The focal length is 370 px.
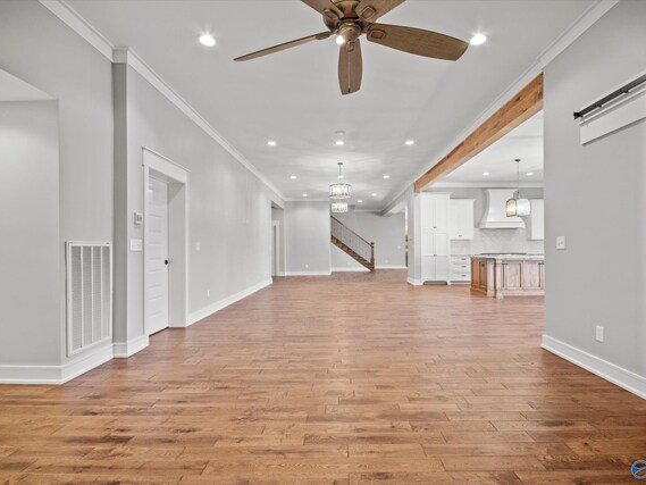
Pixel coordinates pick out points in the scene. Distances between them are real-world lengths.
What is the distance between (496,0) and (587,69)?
40.3 inches

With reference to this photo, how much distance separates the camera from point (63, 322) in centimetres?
309

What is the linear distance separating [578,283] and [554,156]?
131 centimetres

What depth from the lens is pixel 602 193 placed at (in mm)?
2932

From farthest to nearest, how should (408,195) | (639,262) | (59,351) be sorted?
(408,195) → (59,351) → (639,262)

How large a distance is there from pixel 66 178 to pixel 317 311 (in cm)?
415

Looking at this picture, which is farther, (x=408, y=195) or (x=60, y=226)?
(x=408, y=195)

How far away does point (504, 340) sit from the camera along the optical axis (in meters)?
4.21

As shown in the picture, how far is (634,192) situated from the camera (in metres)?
2.61

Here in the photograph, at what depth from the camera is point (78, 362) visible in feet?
10.6

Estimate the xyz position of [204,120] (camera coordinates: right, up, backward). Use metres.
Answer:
(-1.82, 1.88, -5.73)

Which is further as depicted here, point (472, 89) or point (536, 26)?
point (472, 89)

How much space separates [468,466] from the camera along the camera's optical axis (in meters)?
1.81

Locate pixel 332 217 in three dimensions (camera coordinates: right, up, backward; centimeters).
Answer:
(46, 121, -1767)

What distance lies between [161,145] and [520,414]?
4533mm

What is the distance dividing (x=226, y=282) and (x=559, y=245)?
558 cm

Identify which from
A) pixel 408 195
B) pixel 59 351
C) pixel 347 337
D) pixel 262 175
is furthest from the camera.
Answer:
pixel 408 195

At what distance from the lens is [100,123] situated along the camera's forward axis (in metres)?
3.58

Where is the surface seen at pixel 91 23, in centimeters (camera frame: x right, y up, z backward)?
(-204, 194, -332)

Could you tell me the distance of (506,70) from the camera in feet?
13.4

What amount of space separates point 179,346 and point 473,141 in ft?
17.1

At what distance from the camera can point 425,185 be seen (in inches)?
373

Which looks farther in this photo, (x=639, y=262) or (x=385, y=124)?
(x=385, y=124)
